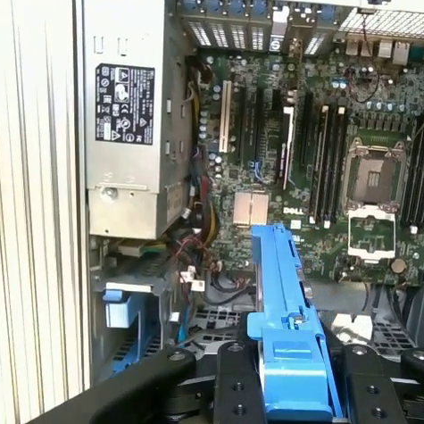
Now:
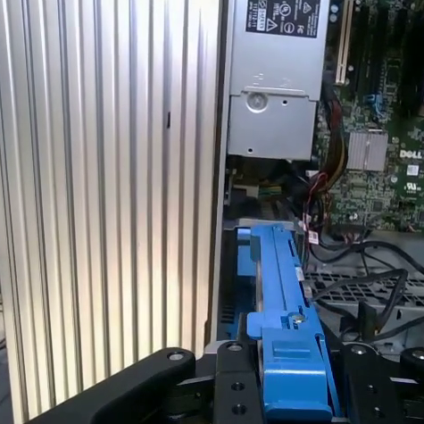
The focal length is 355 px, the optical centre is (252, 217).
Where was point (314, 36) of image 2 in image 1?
[150, 143]
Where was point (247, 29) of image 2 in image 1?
[96, 139]
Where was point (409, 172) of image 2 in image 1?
[292, 226]
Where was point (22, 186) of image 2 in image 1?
out of view
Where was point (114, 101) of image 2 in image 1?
[39, 159]
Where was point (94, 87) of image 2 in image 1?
[21, 147]
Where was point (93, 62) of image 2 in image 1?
[19, 126]
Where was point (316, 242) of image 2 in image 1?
[202, 289]
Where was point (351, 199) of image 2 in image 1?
[242, 249]
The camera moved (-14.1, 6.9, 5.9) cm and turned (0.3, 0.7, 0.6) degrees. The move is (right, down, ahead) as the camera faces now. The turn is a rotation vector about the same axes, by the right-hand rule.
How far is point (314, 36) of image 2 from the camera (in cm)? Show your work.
Same point in image 1: (150, 143)
Lens distortion: small
Without the rotation = (150, 143) rotated by (-0.3, -0.7, -0.6) degrees = (145, 146)
Parallax in x = 145 - 314 = -169 px
Pixels from centre = 145 - 252 = -107 px
Depth = (focal length * move right - pixels from centre * move ahead) / parallax = (355 * (-14.1) - (-107) * 5.9) / (-169) = (-5005.5 - (-631.3)) / (-169) = -4374.2 / (-169) = 25.9 cm
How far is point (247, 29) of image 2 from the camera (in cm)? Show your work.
Same point in image 1: (96, 139)
Lens distortion: small
Without the rotation = (96, 139) rotated by (-0.3, -0.7, -0.6) degrees = (90, 142)
Parallax in x = 90 - 247 = -157 px
Pixels from centre = 90 - 252 = -162 px
Depth = (focal length * move right - pixels from centre * move ahead) / parallax = (355 * (-14.1) - (-162) * 5.9) / (-157) = (-5005.5 - (-955.8)) / (-157) = -4049.7 / (-157) = 25.8 cm
